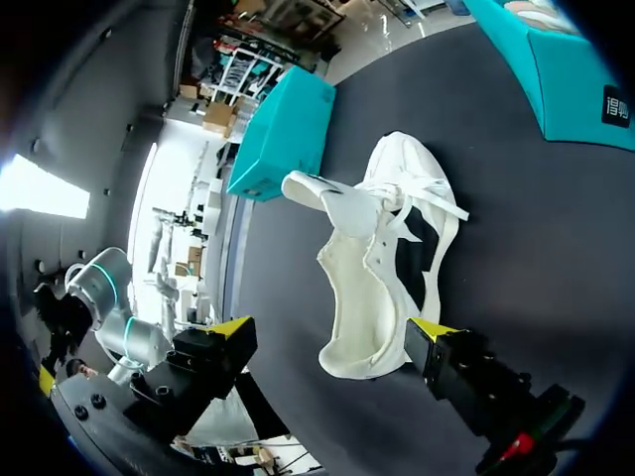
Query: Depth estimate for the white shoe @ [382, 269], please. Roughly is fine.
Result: 16 cm
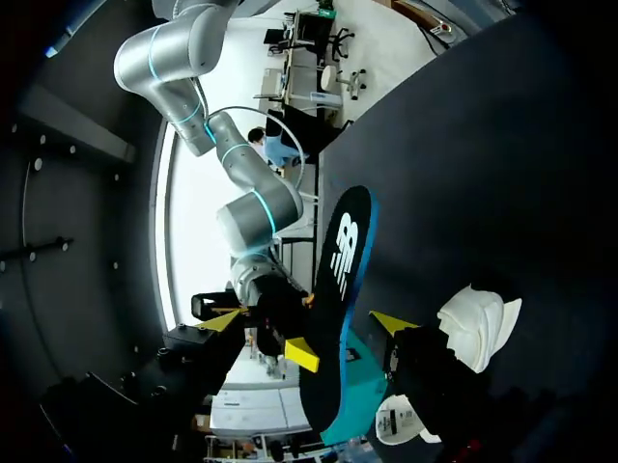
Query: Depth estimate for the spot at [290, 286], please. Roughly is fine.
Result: 30 cm
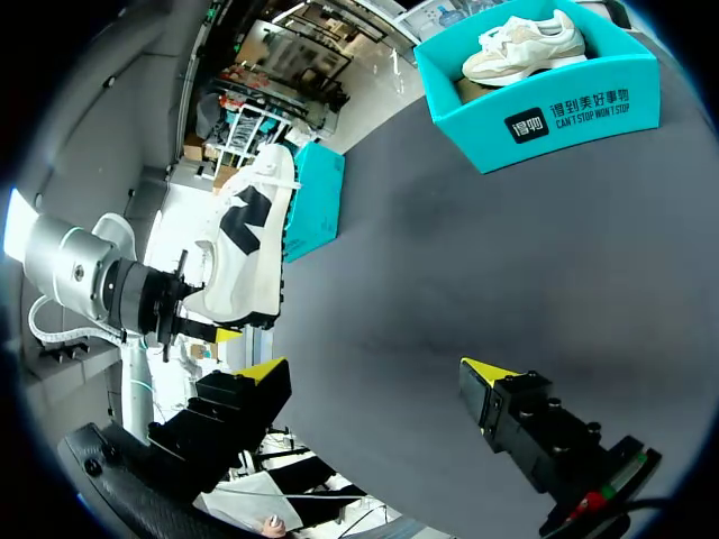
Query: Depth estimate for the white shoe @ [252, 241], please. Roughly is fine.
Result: 25 cm
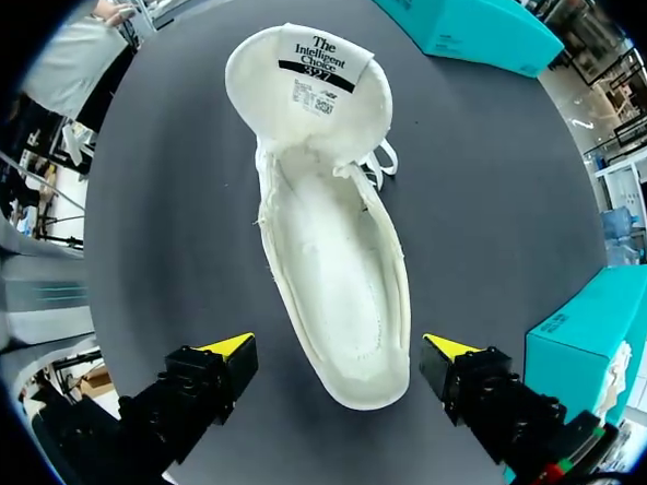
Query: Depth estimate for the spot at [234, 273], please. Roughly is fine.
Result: 22 cm
